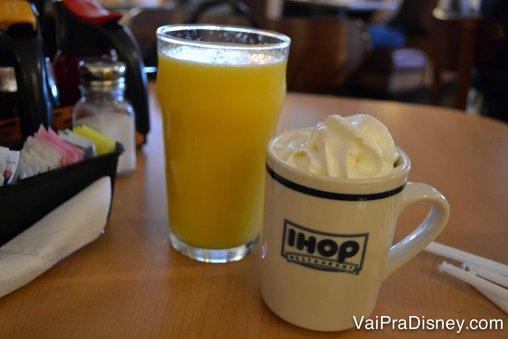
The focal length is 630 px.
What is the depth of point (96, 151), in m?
0.425
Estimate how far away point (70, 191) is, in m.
0.413
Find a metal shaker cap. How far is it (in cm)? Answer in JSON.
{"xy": [102, 74], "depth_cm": 49.5}
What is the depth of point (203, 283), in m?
0.394
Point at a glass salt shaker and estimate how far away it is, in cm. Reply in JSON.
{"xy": [107, 107], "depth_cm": 52.8}
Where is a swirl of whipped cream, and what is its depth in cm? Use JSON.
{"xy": [341, 148], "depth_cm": 34.9}
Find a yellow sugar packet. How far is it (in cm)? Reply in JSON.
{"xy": [96, 139], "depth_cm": 43.7}
